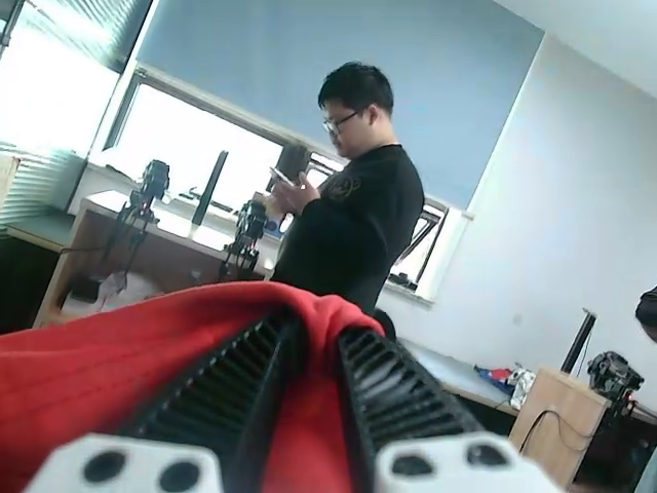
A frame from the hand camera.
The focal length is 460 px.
Of the two, the surface at (x=602, y=452) and the surface at (x=638, y=206), which one is farther back? Answer: The surface at (x=638, y=206)
distance camera the surface at (x=506, y=230)
Report lengths in meters. Answer: Approx. 2.47 metres
what depth is the surface at (x=164, y=103) at
Report lengths in meters. Answer: Approx. 2.14 metres
What distance is the surface at (x=576, y=363) from the camera at (meters)? Answer: Approx. 2.03 metres
